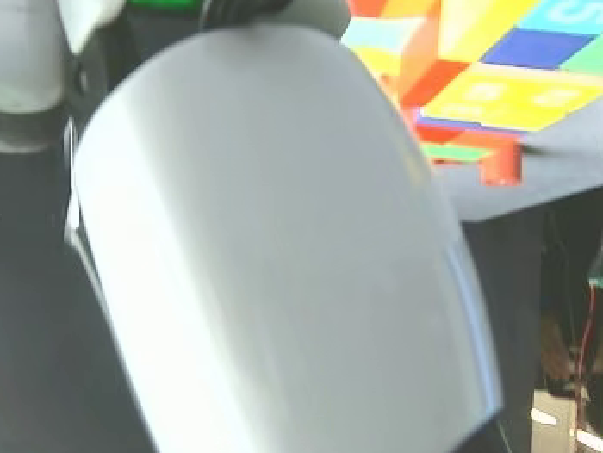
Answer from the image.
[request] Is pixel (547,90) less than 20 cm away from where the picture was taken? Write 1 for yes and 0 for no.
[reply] 0
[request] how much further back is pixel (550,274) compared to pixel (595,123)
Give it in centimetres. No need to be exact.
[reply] In this image, pixel (550,274) is behind pixel (595,123) by roughly 80 cm.
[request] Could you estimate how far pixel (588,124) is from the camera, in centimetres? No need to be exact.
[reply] In camera coordinates, pixel (588,124) has a depth of 39 cm.
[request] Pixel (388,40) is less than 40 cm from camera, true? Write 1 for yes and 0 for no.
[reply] 1
